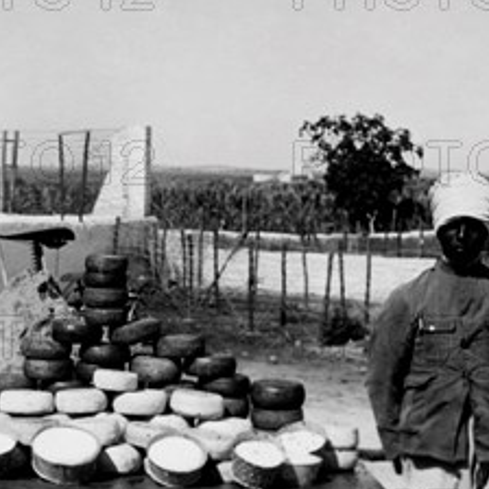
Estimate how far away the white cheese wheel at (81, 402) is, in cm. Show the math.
Edges: (54, 404), (108, 400)
Actual size ≈ 21.0 cm
Size in pixels = √((108 − 54)² + (404 − 400)²) = 54 px
Focal length ≈ 1400 px
Distance from the camera = focal length × actual size ÷ size in pixels = 1400 × 21.0 ÷ 54 = 544.4 cm
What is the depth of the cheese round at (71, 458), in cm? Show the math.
Edges: (30, 451), (103, 451)
Actual size ≈ 25.2 cm
Size in pixels = 103 − 30 = 73 px
Distance from the camera = focal length × actual size ÷ size in pixels = 1400 × 25.2 ÷ 73 = 483.3 cm
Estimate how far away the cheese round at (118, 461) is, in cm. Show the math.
Edges: (99, 460), (142, 460)
Actual size ≈ 15.0 cm
Size in pixels = 142 − 99 = 43 px
Distance from the camera = focal length × actual size ÷ size in pixels = 1400 × 15.0 ÷ 43 = 488.4 cm
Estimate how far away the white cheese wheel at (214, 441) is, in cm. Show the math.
Edges: (191, 436), (244, 436)
Actual size ≈ 19.1 cm
Size in pixels = 244 − 191 = 53 px
Distance from the camera = focal length × actual size ÷ size in pixels = 1400 × 19.1 ÷ 53 = 504.5 cm
